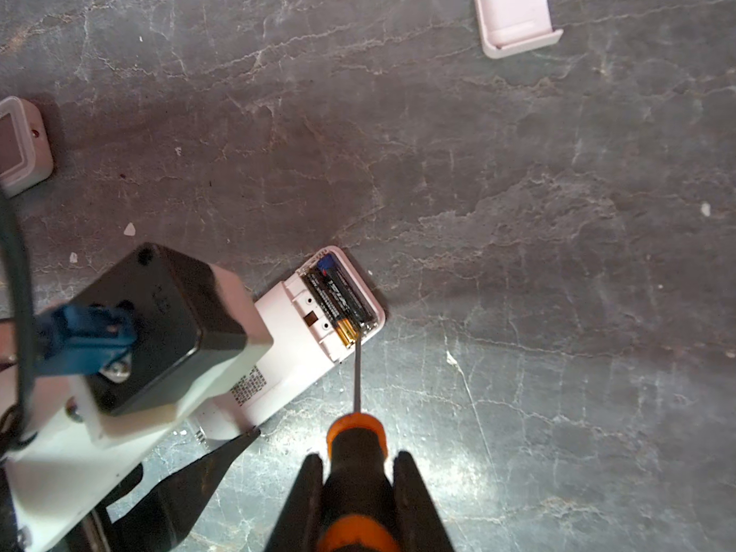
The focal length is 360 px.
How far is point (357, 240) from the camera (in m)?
0.209
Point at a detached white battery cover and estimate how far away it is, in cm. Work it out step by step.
Location: (513, 6)
Edge pixels: (476, 10), (548, 0)
Apparent size = sqrt((548 - 476)^2 + (10 - 0)^2) = 73 px
True size ≈ 3.7 cm
Distance = focal length * true size / apparent size = 360 * 3.7 / 73 = 18.2 cm
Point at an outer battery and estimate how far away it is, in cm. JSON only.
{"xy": [348, 302], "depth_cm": 19.9}
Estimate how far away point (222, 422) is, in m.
0.202
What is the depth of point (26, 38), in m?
0.266
